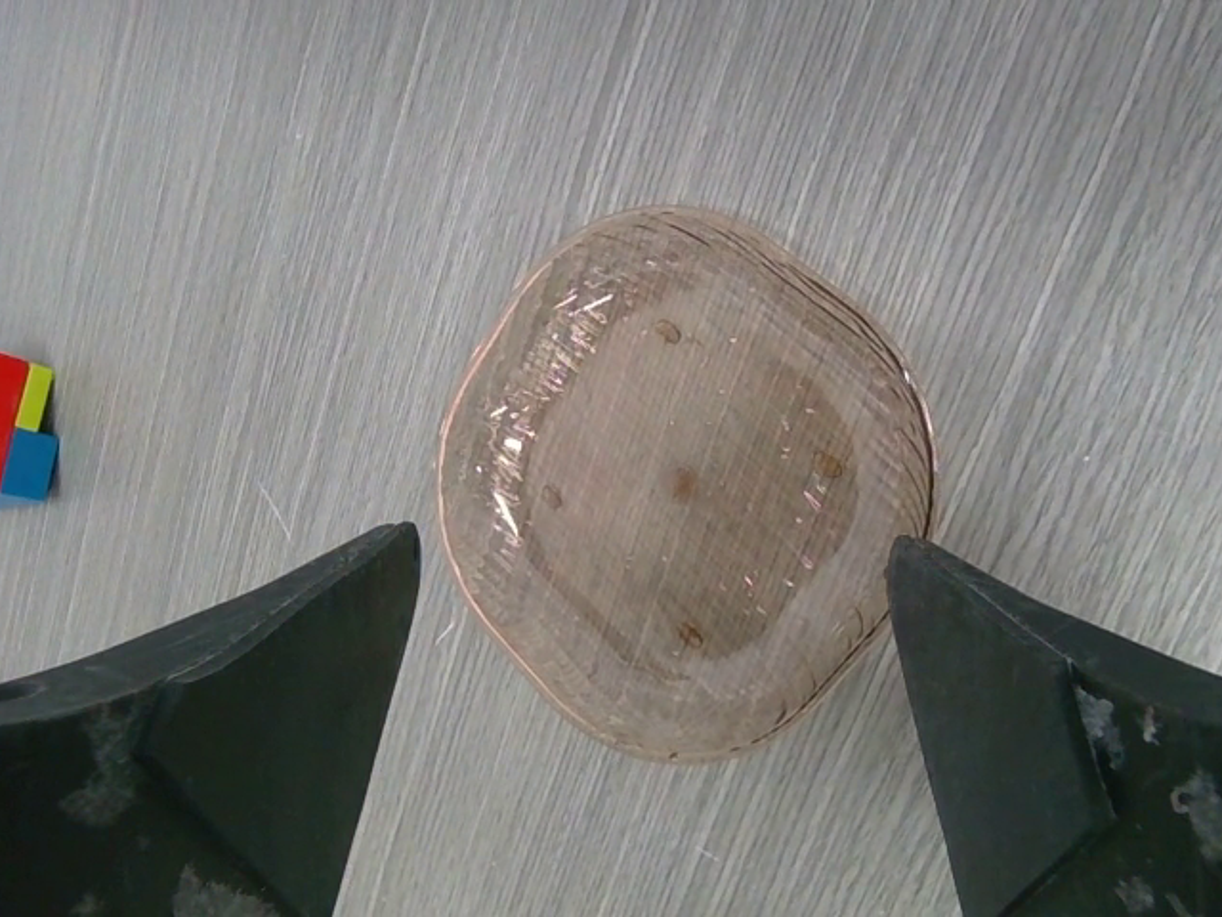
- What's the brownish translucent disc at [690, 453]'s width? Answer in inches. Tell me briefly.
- The width of the brownish translucent disc at [690, 453] is 6.1 in.
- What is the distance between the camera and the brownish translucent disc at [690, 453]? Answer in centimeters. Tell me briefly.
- The camera sees the brownish translucent disc at [690, 453] at a depth of 24.7 cm.
